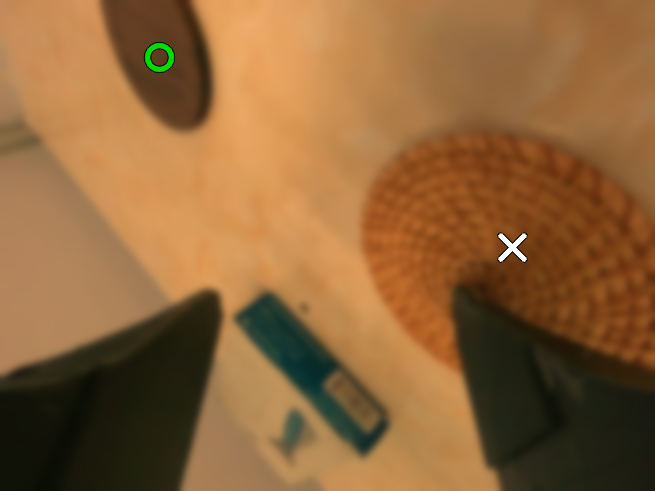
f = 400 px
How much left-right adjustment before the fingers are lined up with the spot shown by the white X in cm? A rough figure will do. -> right 5 centimetres
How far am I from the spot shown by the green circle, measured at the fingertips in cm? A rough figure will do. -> 16 centimetres
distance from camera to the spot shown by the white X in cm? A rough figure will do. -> 12 centimetres
